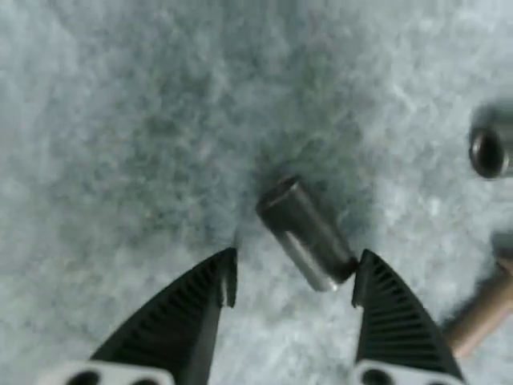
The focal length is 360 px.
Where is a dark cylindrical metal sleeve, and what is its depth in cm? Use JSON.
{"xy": [306, 233], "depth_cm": 11.4}
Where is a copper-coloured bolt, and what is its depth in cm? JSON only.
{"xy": [481, 317], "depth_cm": 13.3}
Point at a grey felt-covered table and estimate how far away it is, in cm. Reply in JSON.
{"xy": [121, 120], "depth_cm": 11.8}
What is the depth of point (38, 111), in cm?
11.6
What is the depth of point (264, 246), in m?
0.125
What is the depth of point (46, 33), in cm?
11.4
